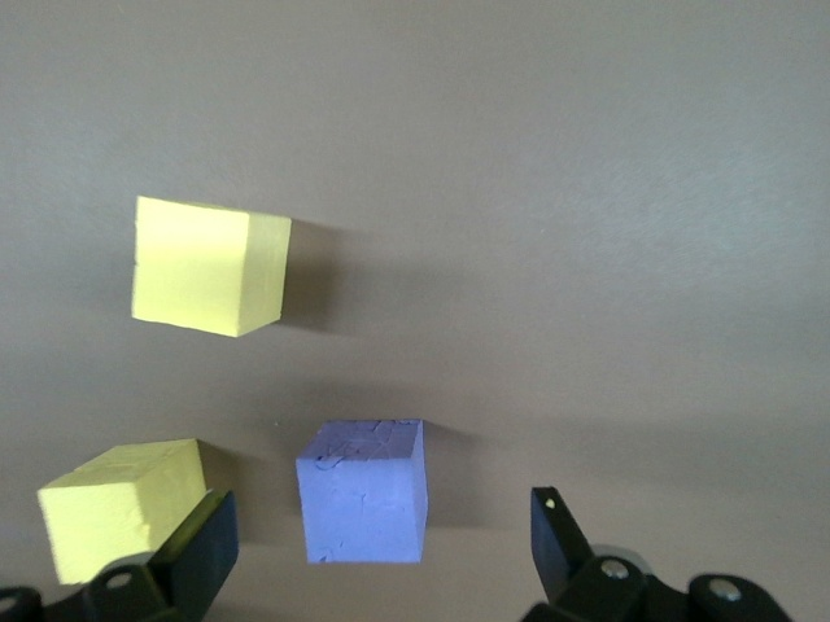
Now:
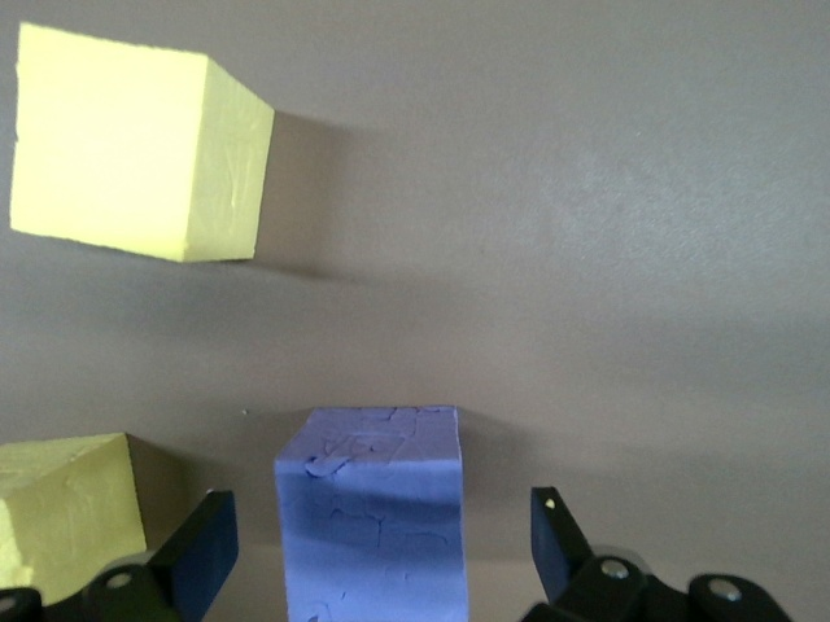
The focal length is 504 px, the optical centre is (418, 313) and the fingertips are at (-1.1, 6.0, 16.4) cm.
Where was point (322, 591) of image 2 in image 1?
[328, 541]
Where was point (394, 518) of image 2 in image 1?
[371, 495]
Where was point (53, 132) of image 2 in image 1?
[158, 261]
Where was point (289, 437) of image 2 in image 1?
[306, 442]
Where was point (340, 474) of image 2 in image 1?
[337, 468]
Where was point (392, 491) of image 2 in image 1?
[369, 478]
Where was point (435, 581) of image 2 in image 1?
[398, 535]
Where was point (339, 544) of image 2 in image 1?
[337, 512]
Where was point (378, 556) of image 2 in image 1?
[361, 519]
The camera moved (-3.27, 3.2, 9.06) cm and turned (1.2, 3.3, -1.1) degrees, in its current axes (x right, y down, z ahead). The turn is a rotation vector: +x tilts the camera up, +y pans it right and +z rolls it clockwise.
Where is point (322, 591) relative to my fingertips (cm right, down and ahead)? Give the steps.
In image 1: (328, 541)
Lens distortion: small
Without the rotation = (328, 541) rotated by (-1.2, -3.3, 1.1) degrees = (292, 555)
Shift in y = 555 - 591 = -36 px
Pixels from centre = 555 - 313 = 242 px
Depth = (focal length × move down - pixels from centre × move ahead) / shift = (504 × 3.2 - 242 × 9.06) / (-36) = (1612.8 - 2192.52) / (-36) = -579.72 / (-36) = 16.1 cm
Right of the camera = (x - centre x) × depth / focal length = (322 - 418) × 16.1 / 504 = -3.1 cm
Down from the camera = (y - centre y) × depth / focal length = (591 - 313) × 16.1 / 504 = 8.9 cm
Offset = (right, down, depth) - fingertips = (-3.1, 8.9, 16.1) - (-1.1, 6.0, 16.4) = (-2.0, 2.9, -0.3) cm
Between the fingers? no
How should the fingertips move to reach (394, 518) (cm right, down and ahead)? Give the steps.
In image 1: (371, 495)
Lens distortion: small
Without the rotation = (371, 495) rotated by (-1.2, -3.3, 1.1) degrees = (337, 507)
Shift in x = 337 - 394 = -57 px
Pixels from centre = 337 - 418 = -81 px
Depth = (focal length × move right - pixels from centre × move ahead) / shift = (504 × (-3.27) - (-81) × 9.06) / (-57) = (-1648.08 - (-733.86)) / (-57) = -914.22 / (-57) = 16.0 cm
Right of the camera = (x - centre x) × depth / focal length = (394 - 418) × 16.0 / 504 = -0.8 cm
Down from the camera = (y - centre y) × depth / focal length = (518 - 313) × 16.0 / 504 = 6.5 cm
Offset = (right, down, depth) - fingertips = (-0.8, 6.5, 16.0) - (-1.1, 6.0, 16.4) = (0.3, 0.5, -0.4) cm
Between the fingers? yes
